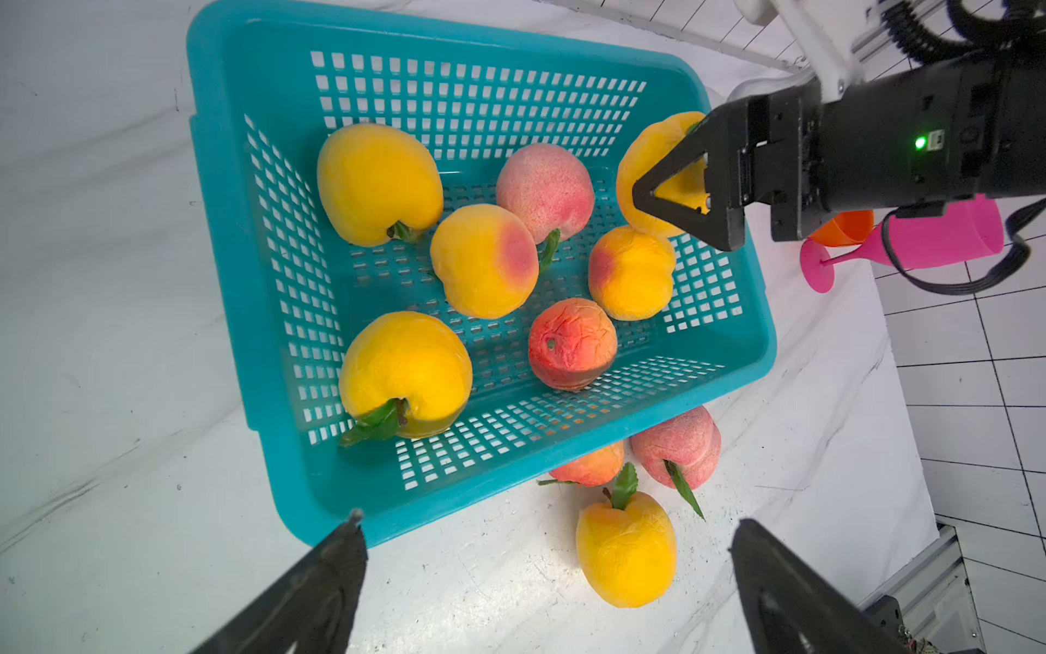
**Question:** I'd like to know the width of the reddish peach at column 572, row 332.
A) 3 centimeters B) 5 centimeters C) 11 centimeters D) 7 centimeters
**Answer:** D

